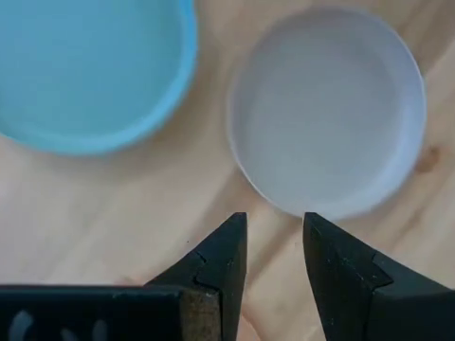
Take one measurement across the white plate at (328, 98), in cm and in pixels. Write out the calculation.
Real size ~ 18.7 cm
Edges: (229, 102), (425, 123)
Apparent size = sqrt((425 - 229)**2 + (123 - 102)**2) = 197 px
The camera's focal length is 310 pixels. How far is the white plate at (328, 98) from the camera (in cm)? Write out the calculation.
Depth = focal length * real size / apparent size = 310 * 18.7 / 197 = 29.4 cm
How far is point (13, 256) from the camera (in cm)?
25.4
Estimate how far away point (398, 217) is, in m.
0.320
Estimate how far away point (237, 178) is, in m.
0.282
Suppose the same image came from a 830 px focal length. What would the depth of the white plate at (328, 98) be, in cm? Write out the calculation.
Depth = focal length * real size / apparent size = 830 * 18.7 / 197 = 78.8 cm
